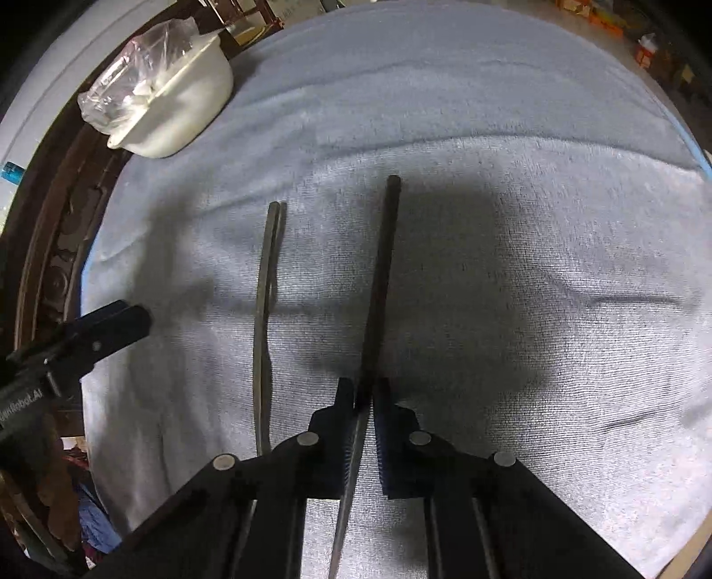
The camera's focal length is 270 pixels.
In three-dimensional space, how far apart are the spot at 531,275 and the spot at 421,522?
~13.7 centimeters
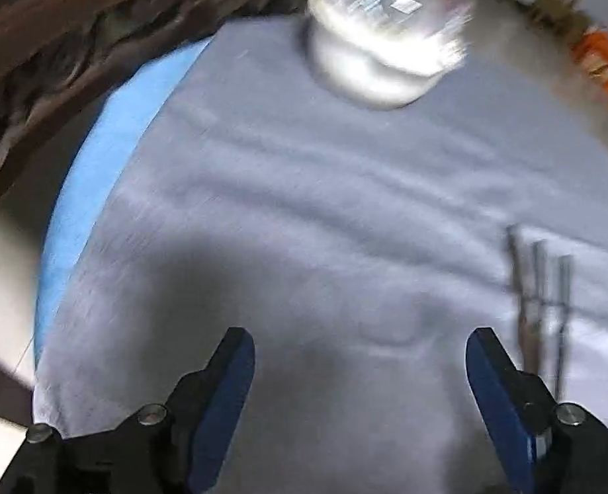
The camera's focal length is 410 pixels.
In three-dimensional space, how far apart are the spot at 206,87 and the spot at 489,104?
~40.7 centimeters
